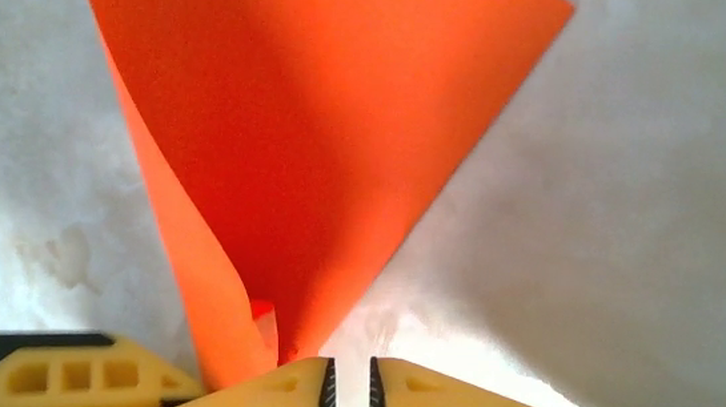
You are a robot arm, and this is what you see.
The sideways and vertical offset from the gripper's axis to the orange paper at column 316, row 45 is 0.01 meters to the left and 0.05 meters up.
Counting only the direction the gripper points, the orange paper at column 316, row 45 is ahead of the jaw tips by 0.04 meters.
